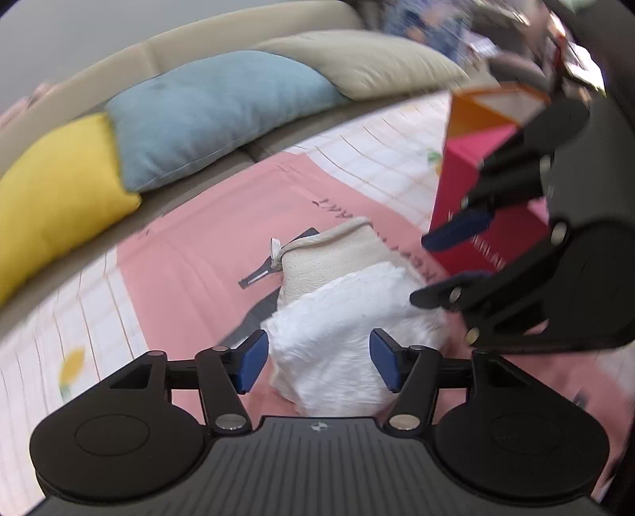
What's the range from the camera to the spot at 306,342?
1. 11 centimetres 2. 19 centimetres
2
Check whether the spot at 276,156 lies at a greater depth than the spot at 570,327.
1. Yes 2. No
1
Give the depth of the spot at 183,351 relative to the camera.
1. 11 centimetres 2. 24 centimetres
2
